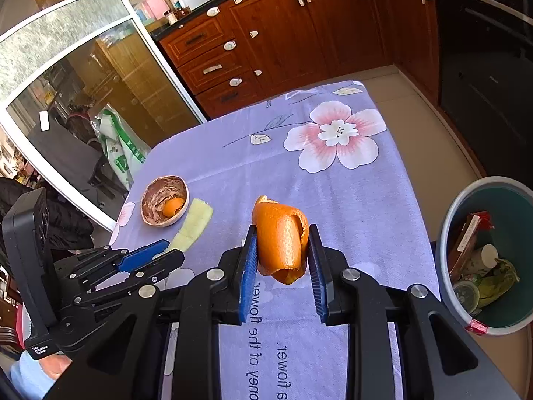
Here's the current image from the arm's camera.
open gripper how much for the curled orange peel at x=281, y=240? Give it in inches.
1.0
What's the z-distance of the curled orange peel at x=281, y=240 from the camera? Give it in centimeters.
10.2
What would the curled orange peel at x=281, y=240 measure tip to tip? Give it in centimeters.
3.9
